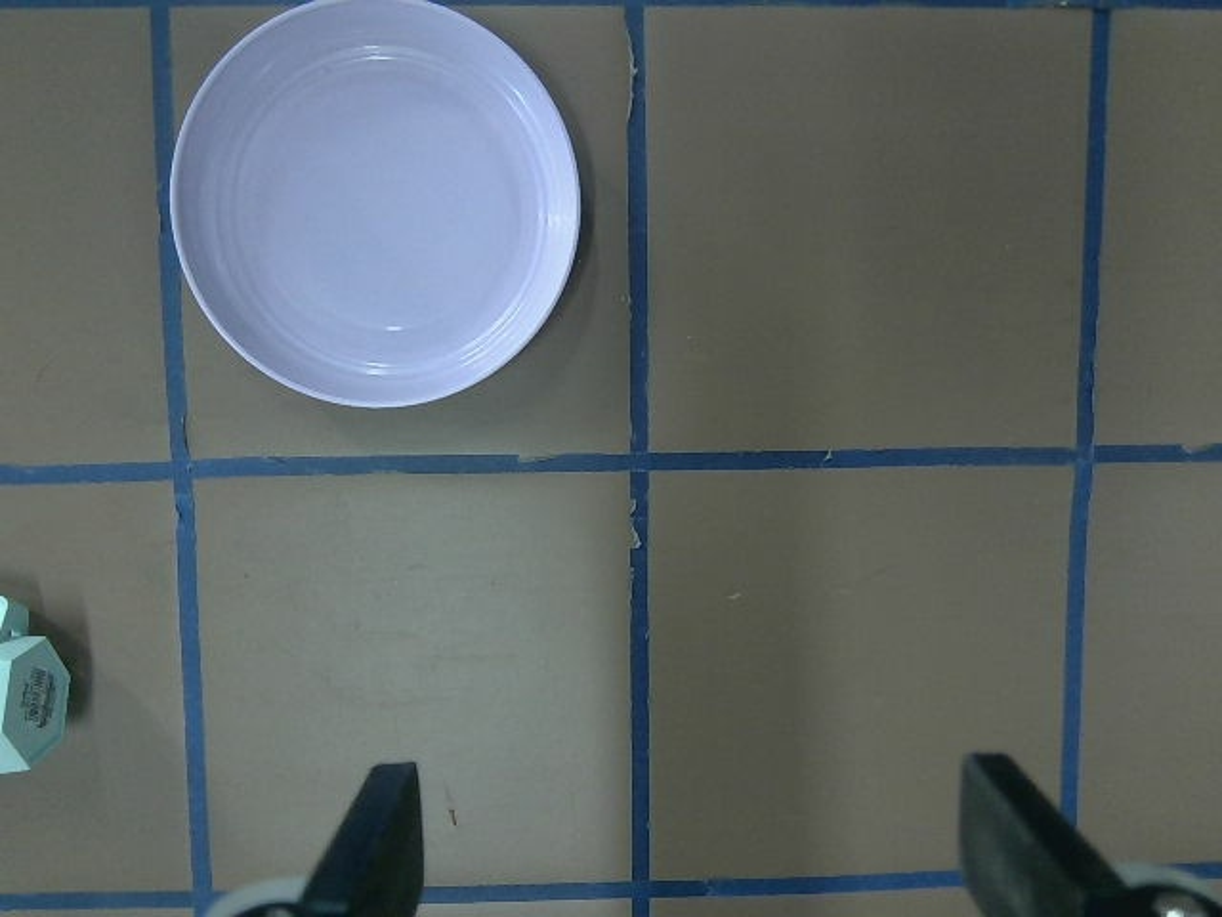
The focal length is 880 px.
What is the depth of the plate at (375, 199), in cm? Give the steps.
Physical size ≈ 20.5 cm
Edges: (170, 203), (579, 203)
Apparent size = 579 − 170 = 409 px
Distance = focal length × physical size ÷ apparent size = 880 × 20.5 ÷ 409 = 44.1 cm
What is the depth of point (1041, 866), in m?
0.118
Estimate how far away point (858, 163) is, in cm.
46.6
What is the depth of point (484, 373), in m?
0.456
